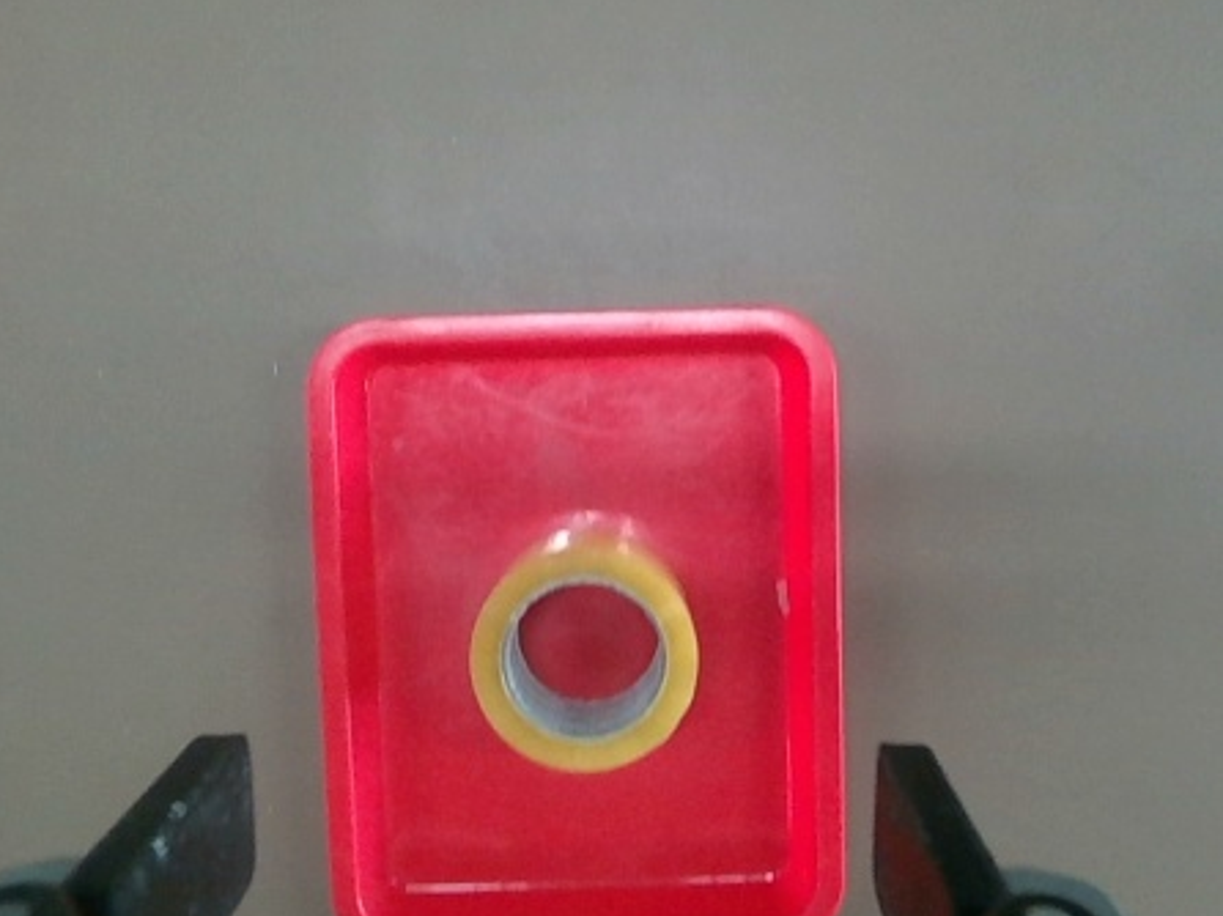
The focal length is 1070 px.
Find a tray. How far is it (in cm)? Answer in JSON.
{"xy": [396, 516], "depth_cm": 56.4}
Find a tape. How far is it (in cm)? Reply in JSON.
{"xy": [494, 681], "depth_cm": 52.0}
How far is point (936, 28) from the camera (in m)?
0.56
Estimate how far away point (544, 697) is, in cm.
55.1
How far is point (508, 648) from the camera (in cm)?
53.3
